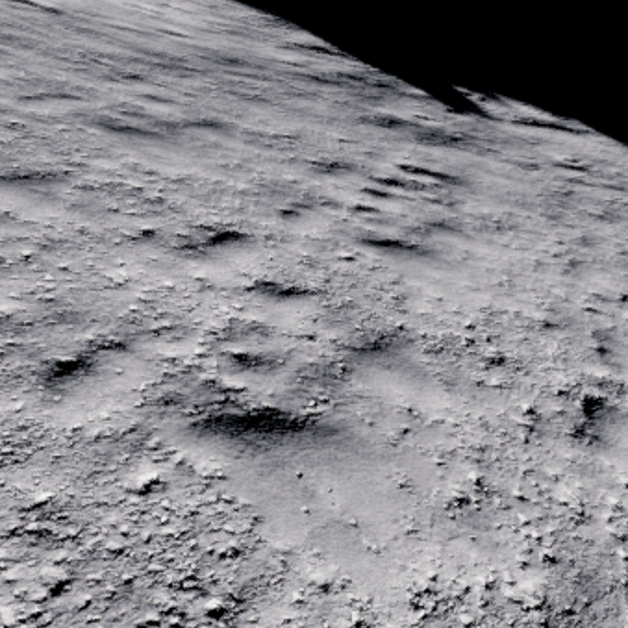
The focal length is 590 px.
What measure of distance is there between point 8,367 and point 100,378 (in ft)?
1.97

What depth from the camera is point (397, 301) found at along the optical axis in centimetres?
653

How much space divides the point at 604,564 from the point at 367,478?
5.67 feet

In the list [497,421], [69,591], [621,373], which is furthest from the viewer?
[621,373]

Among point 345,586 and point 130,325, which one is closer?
point 345,586

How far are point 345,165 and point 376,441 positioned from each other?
663 centimetres

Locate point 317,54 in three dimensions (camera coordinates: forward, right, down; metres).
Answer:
(17.91, 0.08, -7.97)

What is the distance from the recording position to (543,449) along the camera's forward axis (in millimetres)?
5104

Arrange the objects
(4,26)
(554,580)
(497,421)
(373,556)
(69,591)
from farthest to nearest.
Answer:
1. (4,26)
2. (497,421)
3. (554,580)
4. (373,556)
5. (69,591)

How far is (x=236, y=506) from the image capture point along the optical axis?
3.60 m

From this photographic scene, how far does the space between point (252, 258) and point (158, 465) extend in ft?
10.1

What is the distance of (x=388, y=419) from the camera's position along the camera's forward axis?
4.76 meters

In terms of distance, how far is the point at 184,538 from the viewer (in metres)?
3.31

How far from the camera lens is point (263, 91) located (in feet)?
41.0

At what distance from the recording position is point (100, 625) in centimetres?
279

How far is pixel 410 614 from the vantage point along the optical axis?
339 centimetres

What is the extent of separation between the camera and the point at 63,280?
4904 mm

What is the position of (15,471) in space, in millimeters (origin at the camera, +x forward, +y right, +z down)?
(3300, -1684, 878)

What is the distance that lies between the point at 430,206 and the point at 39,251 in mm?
6397

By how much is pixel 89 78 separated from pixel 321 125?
4379 millimetres

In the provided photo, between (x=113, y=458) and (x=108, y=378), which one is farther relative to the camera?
(x=108, y=378)

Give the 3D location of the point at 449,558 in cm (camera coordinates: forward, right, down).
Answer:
(380, 84, 152)

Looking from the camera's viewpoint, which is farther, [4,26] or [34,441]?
[4,26]
